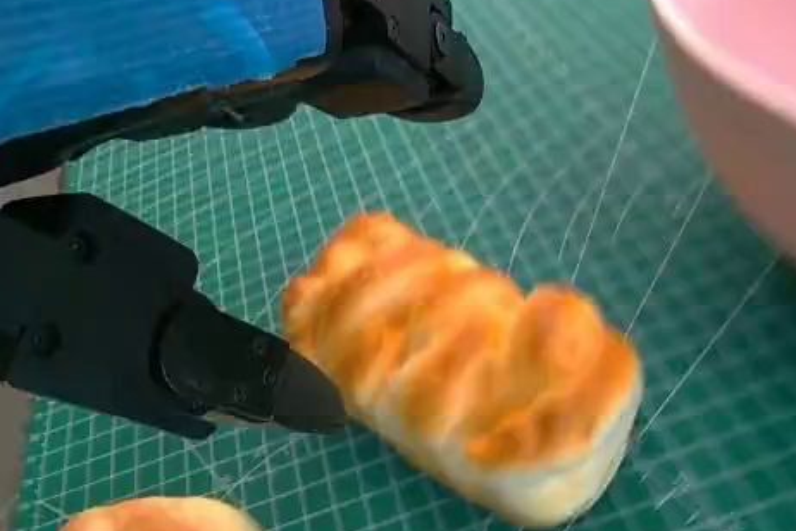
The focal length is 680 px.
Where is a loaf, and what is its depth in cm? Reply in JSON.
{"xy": [507, 392], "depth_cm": 17.1}
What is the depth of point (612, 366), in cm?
16.7
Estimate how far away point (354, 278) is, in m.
0.198
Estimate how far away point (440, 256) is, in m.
0.196
